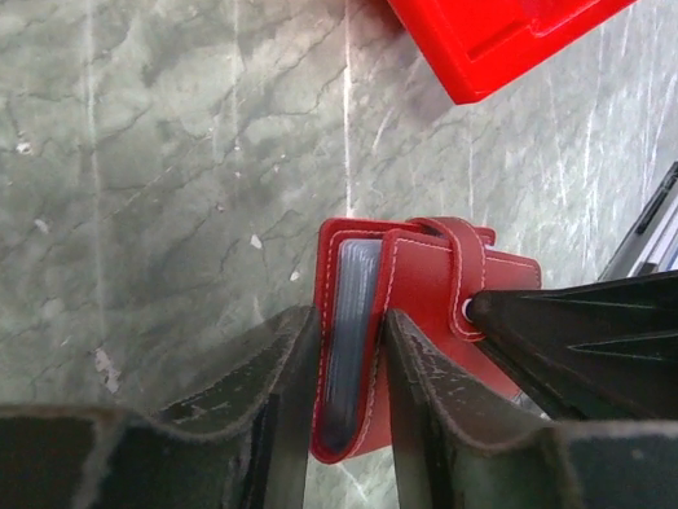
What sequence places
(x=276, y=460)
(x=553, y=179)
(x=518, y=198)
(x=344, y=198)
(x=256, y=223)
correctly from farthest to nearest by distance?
(x=553, y=179) → (x=518, y=198) → (x=344, y=198) → (x=256, y=223) → (x=276, y=460)

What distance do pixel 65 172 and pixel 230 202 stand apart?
40mm

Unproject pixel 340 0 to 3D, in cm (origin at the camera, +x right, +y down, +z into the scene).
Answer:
(0.1, -7.6, 15.1)

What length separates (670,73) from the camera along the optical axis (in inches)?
17.24

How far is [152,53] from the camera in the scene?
11.3 centimetres

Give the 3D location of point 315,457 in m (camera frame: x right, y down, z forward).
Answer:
(-0.008, 0.067, 0.166)

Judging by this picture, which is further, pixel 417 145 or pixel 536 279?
pixel 536 279

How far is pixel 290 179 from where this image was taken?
146 millimetres

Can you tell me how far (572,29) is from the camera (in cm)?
13.8

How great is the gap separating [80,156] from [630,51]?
0.379 metres

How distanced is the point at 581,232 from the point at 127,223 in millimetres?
289

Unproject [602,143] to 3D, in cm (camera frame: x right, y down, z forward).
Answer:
(17.5, -7.4, 32.9)

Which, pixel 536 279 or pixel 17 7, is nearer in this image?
pixel 17 7

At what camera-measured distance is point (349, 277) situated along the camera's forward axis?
0.154 meters

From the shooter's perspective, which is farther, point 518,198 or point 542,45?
point 518,198

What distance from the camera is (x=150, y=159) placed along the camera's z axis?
0.116 metres

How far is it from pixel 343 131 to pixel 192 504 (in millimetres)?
126

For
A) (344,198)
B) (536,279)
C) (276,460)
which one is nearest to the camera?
(276,460)

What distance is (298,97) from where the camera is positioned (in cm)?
14.4

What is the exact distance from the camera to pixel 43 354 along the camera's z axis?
105 mm

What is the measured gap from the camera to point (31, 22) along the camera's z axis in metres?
0.097

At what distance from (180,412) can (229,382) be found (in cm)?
1.5

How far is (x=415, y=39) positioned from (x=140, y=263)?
94mm
